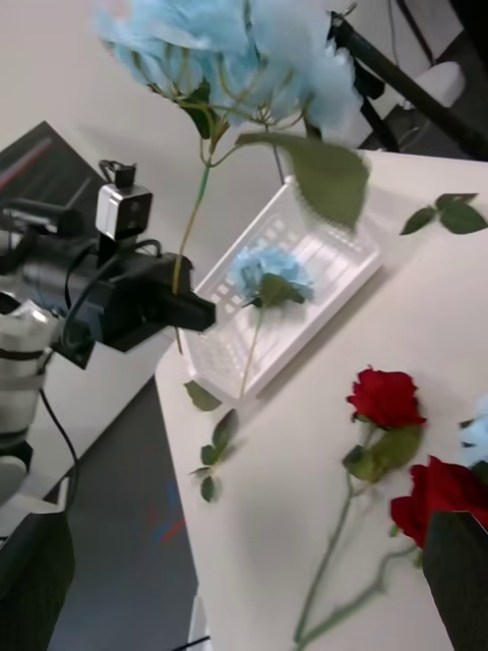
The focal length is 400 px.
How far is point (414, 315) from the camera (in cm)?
53.2
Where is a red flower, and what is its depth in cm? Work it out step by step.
Pixel: (393, 401)
Edges: (383, 427), (391, 372)
Size in the image = sqrt((391 - 383)^2 + (427 - 372)^2) = 56 px
Real size: about 6.3 cm
Distance = focal length * real size / size in the image = 400 * 6.3 / 56 = 45.0 cm
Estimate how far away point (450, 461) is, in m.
0.404
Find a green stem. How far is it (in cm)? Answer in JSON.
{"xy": [378, 584], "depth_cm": 39.4}
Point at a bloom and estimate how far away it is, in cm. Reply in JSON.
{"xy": [248, 272], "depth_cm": 73.4}
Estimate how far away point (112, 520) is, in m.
2.181
